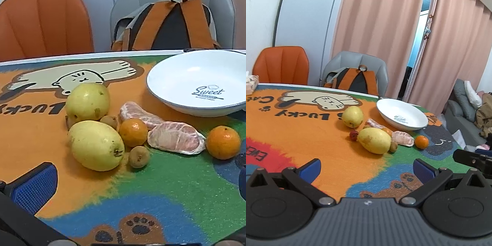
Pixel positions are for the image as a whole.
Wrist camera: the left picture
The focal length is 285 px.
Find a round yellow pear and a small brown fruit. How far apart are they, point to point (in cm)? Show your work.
Round yellow pear: at (88, 101), depth ≈ 42.0 cm
Small brown fruit: at (139, 156), depth ≈ 34.0 cm
Gap in the image plane ≈ 10.2 cm
Depth gap = 42.0 - 34.0 = 8.0 cm
Straight-line distance = sqrt(gap in the image plane^2 + depth gap^2) = sqrt(10.2^2 + 8.0^2) = 13.0 cm
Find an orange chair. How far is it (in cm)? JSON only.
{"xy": [43, 24], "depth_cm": 122.9}
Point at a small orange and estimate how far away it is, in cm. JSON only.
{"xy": [133, 132], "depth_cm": 37.1}
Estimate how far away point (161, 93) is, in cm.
45.7
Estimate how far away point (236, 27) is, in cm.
163.2
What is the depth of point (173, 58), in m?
0.532
